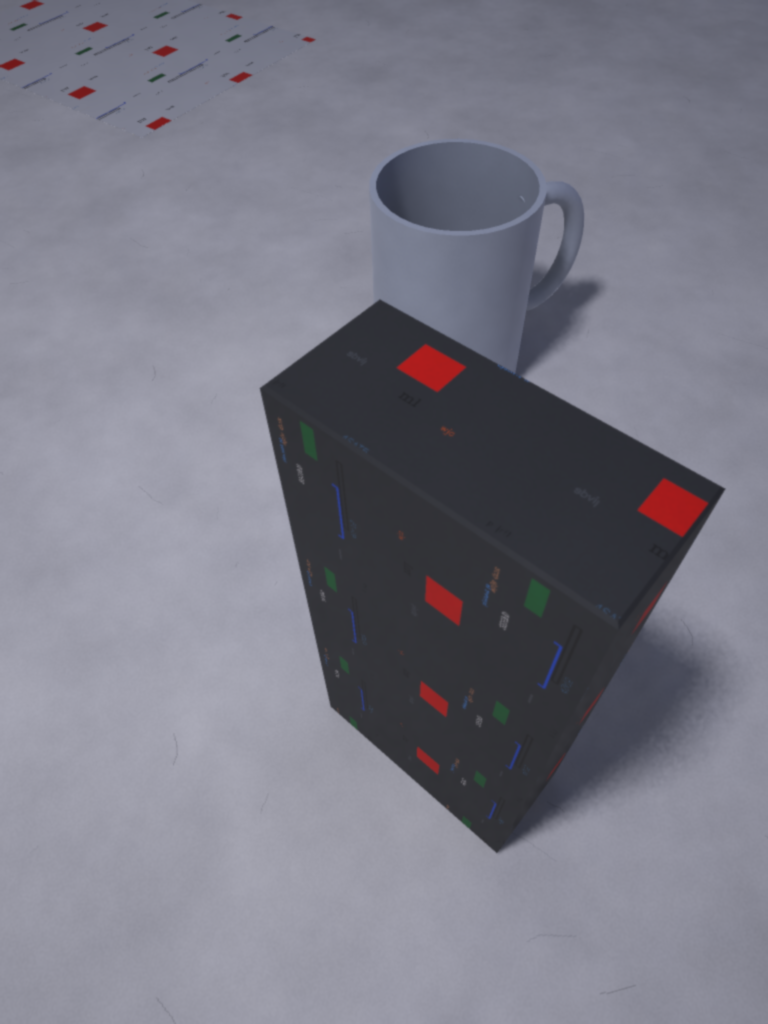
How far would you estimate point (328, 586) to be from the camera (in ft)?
0.627

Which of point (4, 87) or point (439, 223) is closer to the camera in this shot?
point (439, 223)

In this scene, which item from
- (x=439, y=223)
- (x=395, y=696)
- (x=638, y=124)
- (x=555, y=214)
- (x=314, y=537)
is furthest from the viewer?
(x=638, y=124)

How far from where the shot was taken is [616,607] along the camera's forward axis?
111mm

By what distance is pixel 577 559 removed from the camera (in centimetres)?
11.7

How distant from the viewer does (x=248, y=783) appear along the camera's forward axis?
0.878ft

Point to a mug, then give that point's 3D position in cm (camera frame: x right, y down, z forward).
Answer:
(467, 265), at (3.5, -10.4, 30.3)

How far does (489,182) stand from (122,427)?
0.221m

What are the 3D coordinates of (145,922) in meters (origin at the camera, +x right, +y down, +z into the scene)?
(-0.080, 0.138, 0.242)

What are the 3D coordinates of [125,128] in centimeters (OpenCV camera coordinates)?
(-20.1, -29.8, 55.8)

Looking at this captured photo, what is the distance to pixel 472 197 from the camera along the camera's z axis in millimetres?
355

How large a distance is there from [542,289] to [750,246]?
170 mm

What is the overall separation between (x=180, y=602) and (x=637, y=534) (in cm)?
23.6

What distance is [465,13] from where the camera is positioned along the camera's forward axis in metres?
0.673

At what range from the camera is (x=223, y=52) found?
634mm

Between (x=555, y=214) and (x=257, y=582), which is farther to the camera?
(x=555, y=214)

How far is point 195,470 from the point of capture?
0.356 metres

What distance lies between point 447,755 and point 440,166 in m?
0.271
